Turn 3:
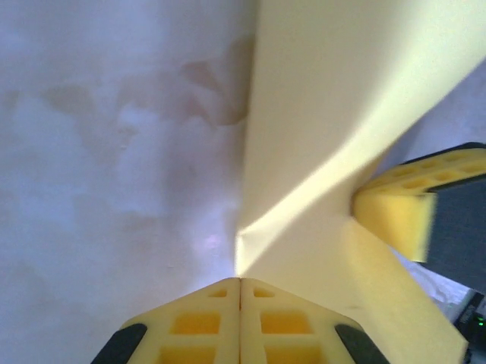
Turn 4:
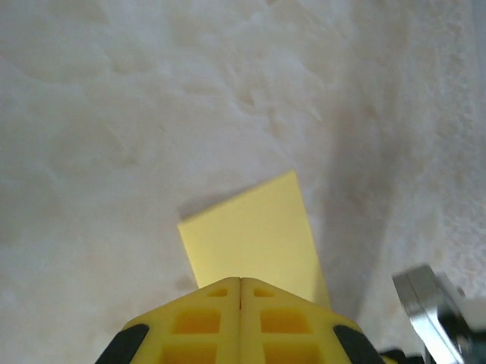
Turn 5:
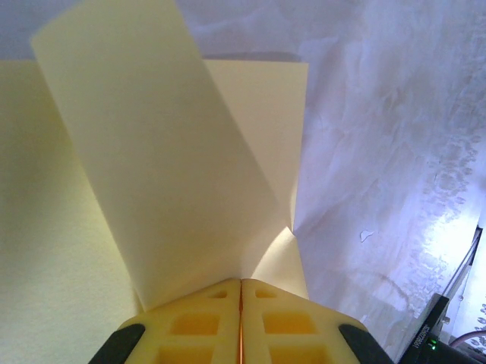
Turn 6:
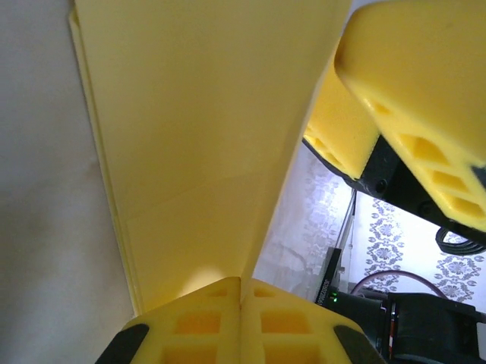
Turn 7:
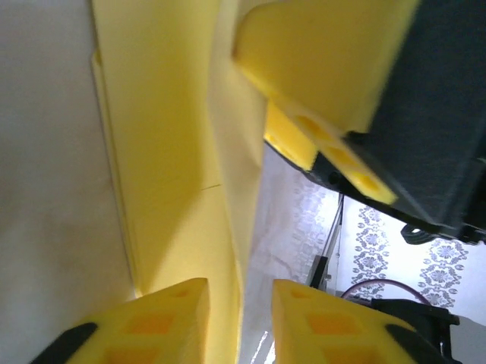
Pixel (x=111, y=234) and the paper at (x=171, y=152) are 3.1 cm apart.
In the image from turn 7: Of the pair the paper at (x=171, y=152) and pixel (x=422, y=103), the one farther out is the paper at (x=171, y=152).
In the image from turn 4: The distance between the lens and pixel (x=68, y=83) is 12.8 cm.
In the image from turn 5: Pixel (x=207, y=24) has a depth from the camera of 6.4 cm.
